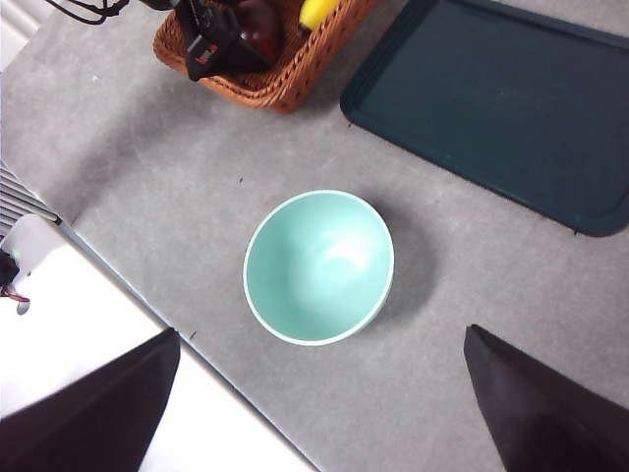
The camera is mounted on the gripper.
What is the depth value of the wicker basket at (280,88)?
Roughly 0.392 meters.
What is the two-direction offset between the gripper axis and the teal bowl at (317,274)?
The sideways and vertical offset from the gripper's axis to the teal bowl at (317,274) is 0.004 meters to the left and 0.099 meters down.
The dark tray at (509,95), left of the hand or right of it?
Confirmed: right.
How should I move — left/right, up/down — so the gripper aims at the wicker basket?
I'd say 0.037 meters to the left and 0.050 meters up.
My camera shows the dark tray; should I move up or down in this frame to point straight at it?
That's a move up.
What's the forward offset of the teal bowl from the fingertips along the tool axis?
That'd be 0.242 meters.
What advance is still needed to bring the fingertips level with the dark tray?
0.289 meters in the pointing direction.
